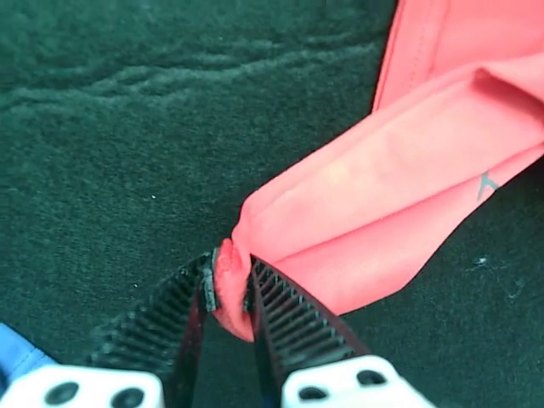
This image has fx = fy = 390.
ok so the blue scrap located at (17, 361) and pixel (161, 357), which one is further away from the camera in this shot blue scrap located at (17, 361)
